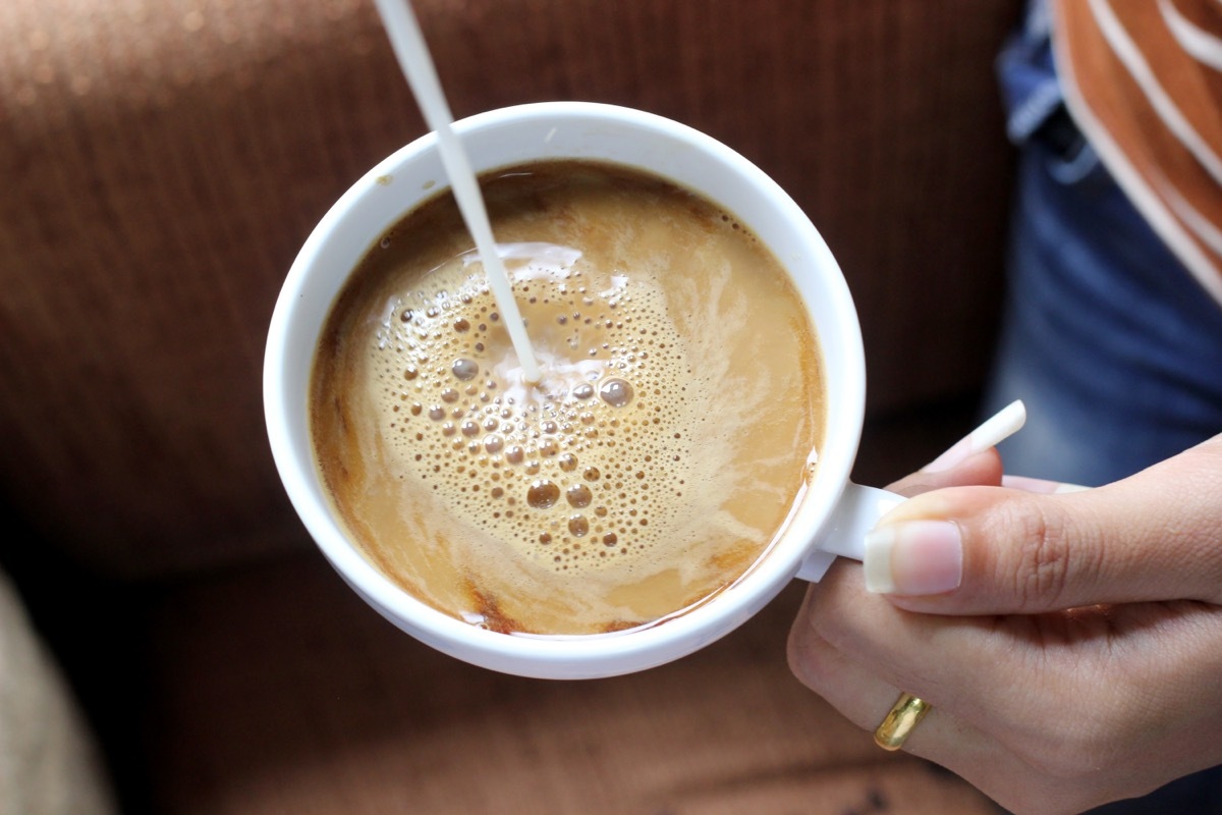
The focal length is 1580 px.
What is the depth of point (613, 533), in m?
0.281
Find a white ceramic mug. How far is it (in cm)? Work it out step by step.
Position in the image: (659, 157)
Edges: (301, 250), (888, 508)
Size in pixels = sqrt((888 - 301)^2 + (508 - 250)^2) = 641 px
Physical size: about 11.2 cm
Distance = focal length * physical size / size in pixels = 1580 * 11.2 / 641 = 27.6 cm
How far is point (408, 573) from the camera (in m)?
0.276
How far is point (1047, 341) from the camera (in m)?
0.370
